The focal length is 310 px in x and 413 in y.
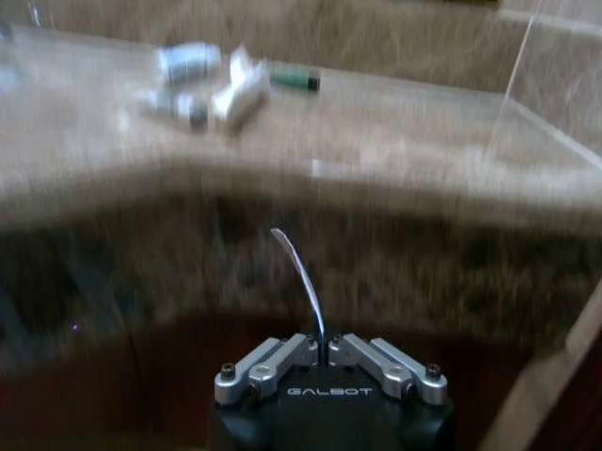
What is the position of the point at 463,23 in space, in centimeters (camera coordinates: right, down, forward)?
(30.6, -30.3, 58.8)

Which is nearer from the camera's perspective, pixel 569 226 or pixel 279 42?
pixel 569 226

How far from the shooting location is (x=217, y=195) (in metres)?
0.32

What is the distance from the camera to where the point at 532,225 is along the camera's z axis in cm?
32.3

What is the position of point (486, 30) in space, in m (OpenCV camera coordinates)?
(0.352, -0.294, 0.589)

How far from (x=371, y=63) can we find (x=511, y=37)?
0.27 m

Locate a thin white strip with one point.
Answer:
(304, 274)

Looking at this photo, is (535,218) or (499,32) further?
(499,32)

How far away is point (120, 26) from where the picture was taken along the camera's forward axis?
2.026ft

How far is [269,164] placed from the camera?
310 mm

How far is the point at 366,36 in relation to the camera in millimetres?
606

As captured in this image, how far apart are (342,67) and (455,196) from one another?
395 millimetres

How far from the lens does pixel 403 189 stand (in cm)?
31.5

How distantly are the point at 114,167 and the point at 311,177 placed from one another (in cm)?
18.6

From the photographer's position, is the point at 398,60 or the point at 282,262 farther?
the point at 398,60

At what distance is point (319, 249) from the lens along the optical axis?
1.111ft

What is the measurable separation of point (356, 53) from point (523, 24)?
0.32m

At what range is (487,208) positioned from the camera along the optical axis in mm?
317
